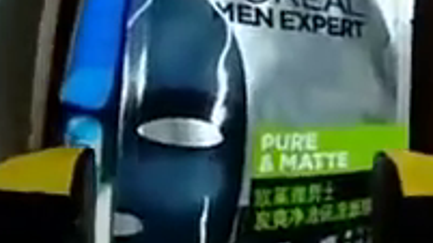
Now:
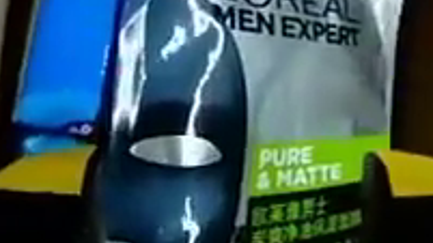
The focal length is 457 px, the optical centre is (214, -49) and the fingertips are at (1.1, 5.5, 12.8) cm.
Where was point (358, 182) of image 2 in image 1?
[367, 172]
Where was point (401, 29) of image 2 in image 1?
[416, 23]
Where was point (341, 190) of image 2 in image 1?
[349, 177]
